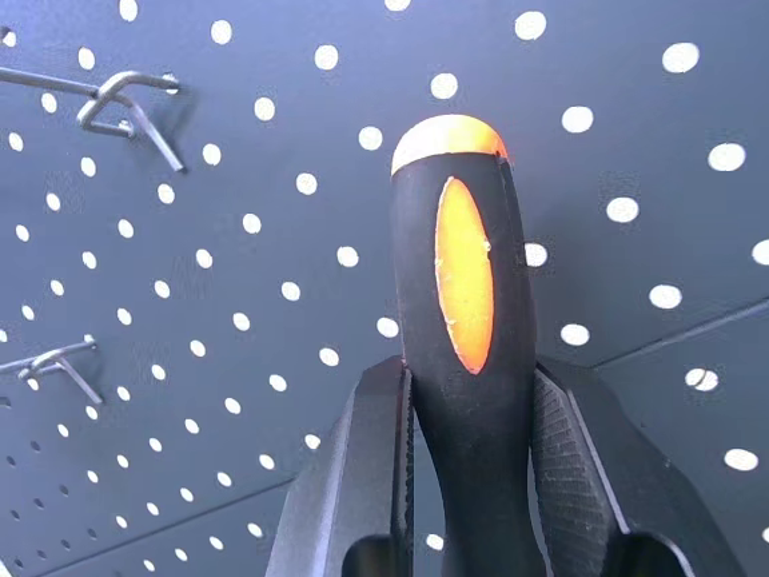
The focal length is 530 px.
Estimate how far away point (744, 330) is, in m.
0.129
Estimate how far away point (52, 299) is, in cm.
20.6
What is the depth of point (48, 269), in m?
0.202
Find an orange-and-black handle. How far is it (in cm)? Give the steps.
Position in the image: (465, 361)
Edges: (410, 369), (534, 356)
Apparent span = sqrt((534 - 410)^2 + (369 - 356)^2) = 125 px
Real span: about 2.0 cm
Distance = focal length * real span / apparent span = 530 * 2.0 / 125 = 8.5 cm
